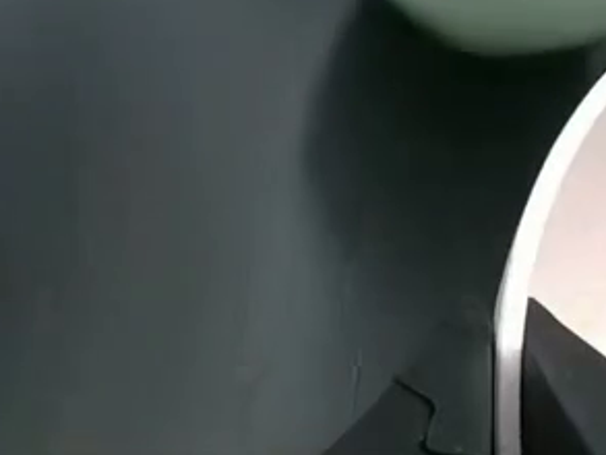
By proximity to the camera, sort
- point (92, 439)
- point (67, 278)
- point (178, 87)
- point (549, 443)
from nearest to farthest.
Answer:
point (549, 443)
point (92, 439)
point (67, 278)
point (178, 87)

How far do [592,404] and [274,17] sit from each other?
0.833ft

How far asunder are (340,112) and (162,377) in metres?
0.119

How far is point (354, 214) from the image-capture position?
23.3cm

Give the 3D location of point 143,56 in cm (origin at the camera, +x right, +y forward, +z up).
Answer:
(-6.0, 27.3, 6.6)

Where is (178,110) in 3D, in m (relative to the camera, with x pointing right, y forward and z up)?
(-0.044, 0.257, 0.043)

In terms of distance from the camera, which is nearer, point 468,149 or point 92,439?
point 92,439

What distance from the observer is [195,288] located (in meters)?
0.216

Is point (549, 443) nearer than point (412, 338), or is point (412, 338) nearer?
point (549, 443)

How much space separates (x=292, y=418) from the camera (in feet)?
0.631

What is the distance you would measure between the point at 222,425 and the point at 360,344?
4.6 cm

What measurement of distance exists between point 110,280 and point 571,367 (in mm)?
167

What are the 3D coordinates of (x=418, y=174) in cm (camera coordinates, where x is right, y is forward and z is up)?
(4.3, 24.5, 2.0)

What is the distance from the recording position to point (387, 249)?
0.226 m

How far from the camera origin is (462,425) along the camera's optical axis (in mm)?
63

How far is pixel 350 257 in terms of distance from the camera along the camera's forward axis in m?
0.223

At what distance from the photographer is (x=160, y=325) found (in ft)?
0.685

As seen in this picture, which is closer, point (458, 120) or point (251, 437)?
point (251, 437)

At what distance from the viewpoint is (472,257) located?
0.734 ft

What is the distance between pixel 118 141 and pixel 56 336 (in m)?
0.073

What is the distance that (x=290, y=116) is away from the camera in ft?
0.849

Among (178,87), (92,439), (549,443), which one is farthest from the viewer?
(178,87)

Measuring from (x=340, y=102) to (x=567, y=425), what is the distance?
212mm
